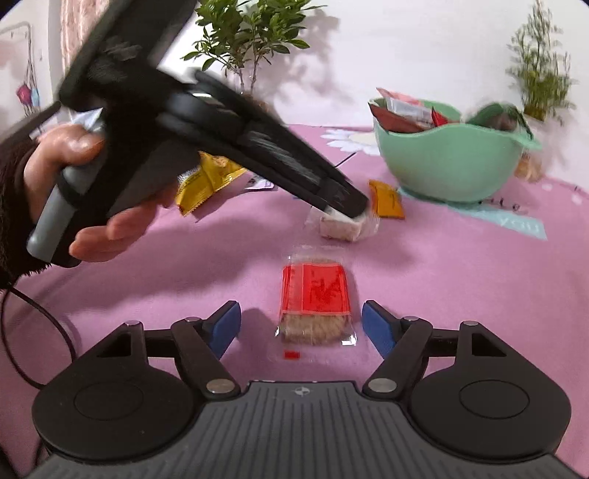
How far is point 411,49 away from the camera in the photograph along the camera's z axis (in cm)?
40.6

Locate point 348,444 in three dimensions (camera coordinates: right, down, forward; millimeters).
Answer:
(9, 38, 40)

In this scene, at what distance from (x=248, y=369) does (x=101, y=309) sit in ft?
0.416

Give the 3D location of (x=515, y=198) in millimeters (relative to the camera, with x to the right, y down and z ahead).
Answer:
(304, -57, 303)

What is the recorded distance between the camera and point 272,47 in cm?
42.8

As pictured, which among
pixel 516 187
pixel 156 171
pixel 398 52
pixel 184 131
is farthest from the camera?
pixel 398 52

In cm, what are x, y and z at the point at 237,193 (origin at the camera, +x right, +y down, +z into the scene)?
(-7.2, -5.1, 30.3)

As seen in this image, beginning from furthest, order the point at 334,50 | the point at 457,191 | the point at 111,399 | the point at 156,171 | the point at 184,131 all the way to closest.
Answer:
the point at 334,50, the point at 457,191, the point at 156,171, the point at 184,131, the point at 111,399

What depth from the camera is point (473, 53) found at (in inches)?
13.94

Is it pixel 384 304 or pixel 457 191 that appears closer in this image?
pixel 384 304

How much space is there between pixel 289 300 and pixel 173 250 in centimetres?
12.3

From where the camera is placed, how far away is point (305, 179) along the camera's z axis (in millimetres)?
123

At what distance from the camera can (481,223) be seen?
25.0cm

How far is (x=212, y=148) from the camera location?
0.098 metres

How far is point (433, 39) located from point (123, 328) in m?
0.590

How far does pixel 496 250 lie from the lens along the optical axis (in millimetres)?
212

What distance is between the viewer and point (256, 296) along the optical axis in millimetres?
180

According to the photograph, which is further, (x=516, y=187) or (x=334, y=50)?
(x=334, y=50)

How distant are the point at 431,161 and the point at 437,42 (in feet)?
1.183

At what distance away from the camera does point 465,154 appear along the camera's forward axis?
0.694 feet

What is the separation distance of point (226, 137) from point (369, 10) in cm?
52.2

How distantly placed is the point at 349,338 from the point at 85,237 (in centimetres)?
16.0

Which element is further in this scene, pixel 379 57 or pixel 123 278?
pixel 379 57
